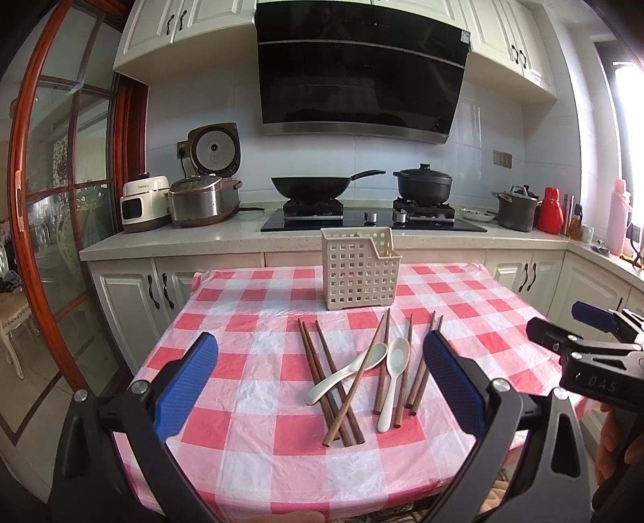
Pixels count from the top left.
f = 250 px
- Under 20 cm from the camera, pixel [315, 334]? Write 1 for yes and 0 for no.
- 0
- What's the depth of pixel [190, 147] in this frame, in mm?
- 970 mm
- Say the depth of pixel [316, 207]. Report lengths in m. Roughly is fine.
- 0.88 m
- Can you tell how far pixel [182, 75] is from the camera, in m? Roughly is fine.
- 0.91 m
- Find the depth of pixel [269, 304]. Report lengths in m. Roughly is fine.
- 0.52 m
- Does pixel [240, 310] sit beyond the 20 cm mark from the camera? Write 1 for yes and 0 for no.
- 1
